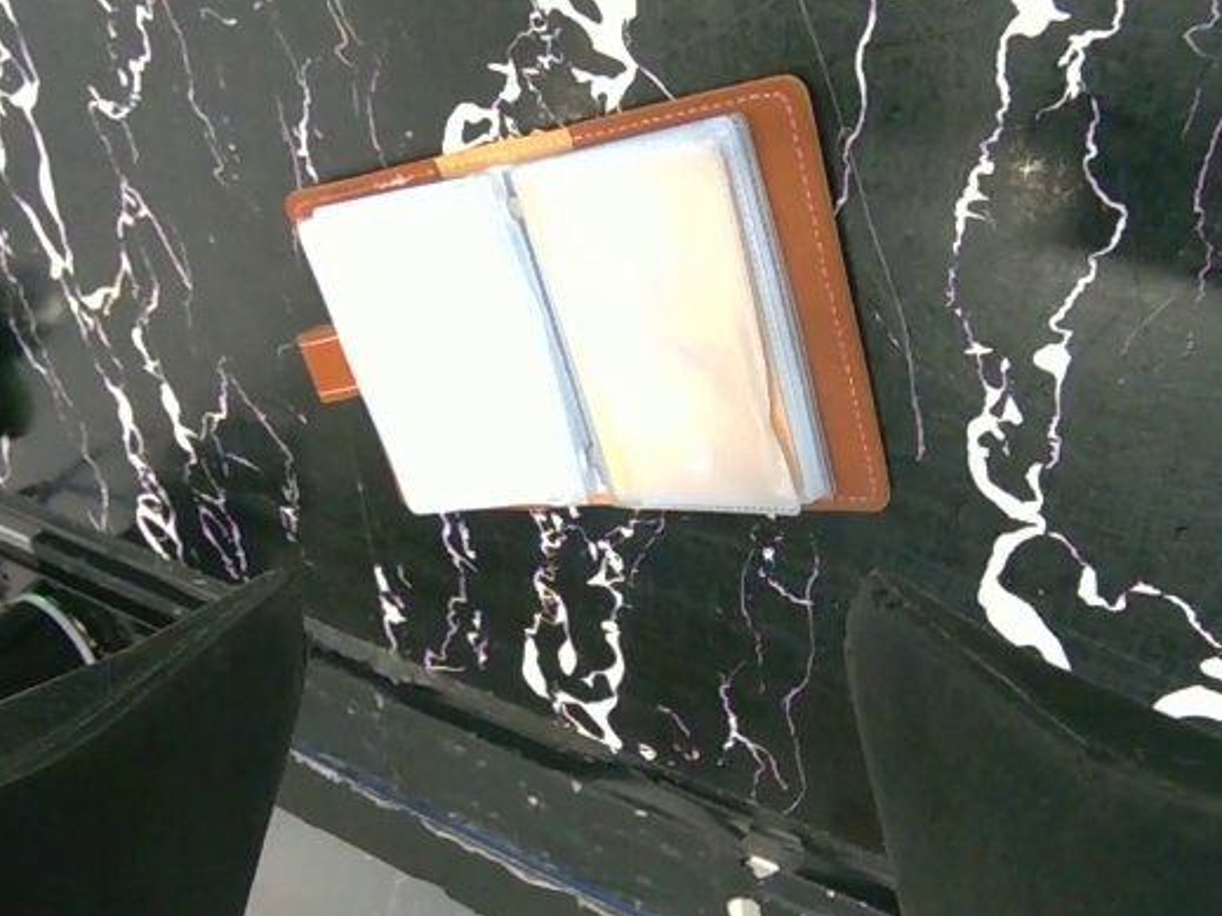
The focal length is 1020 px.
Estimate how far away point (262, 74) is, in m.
0.284
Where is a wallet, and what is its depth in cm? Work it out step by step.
Location: (587, 342)
Edges: (535, 135), (614, 504)
Size in the image = √((614 − 535)² + (504 − 135)²) = 377 px
True size ≈ 9.9 cm
Distance from the camera = focal length × true size / size in the image = 1020 × 9.9 / 377 = 26.8 cm
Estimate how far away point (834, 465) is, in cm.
24.6
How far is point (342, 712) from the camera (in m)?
0.449
